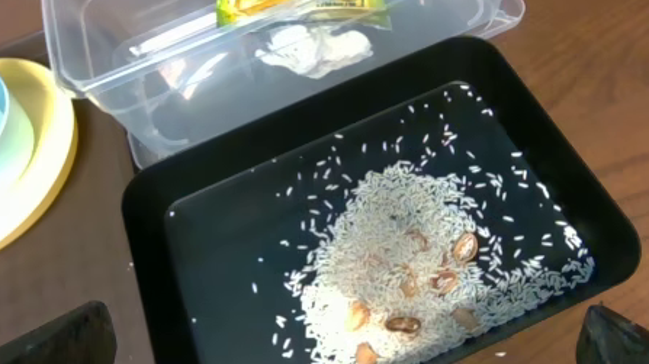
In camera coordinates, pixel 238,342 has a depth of two hundred ninety-three millimetres.
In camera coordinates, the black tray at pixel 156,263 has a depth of three hundred eight millimetres.
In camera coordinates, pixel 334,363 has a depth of two hundred seventy-seven millimetres.
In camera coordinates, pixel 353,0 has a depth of two hundred ninety-seven millimetres.
